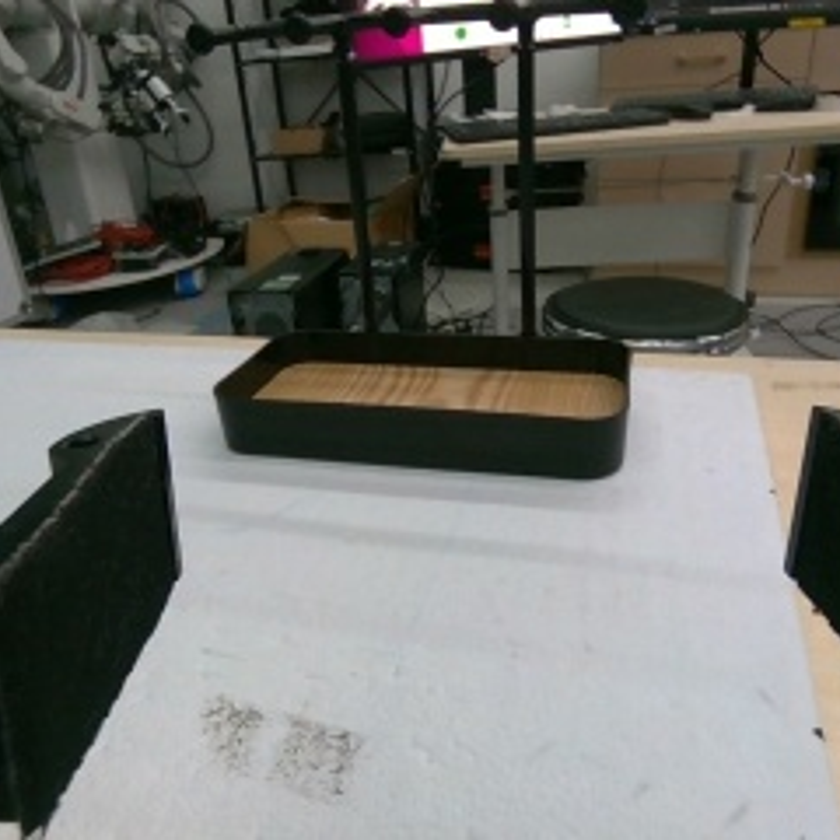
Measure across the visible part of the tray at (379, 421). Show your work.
Actual size ≈ 19.8 cm
Edge pixels: (215, 395), (627, 411)
Size in pixels = sqrt((627 - 215)^2 + (411 - 395)^2) = 412 px
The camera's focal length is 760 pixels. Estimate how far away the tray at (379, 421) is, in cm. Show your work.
Depth = focal length * actual size / size in pixels = 760 * 19.8 / 412 = 36.5 cm
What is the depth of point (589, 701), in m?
0.220
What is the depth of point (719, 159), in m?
2.141
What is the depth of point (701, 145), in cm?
135.7
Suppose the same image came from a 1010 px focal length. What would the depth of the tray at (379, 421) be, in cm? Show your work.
Depth = focal length * actual size / size in pixels = 1010 * 19.8 / 412 = 48.5 cm
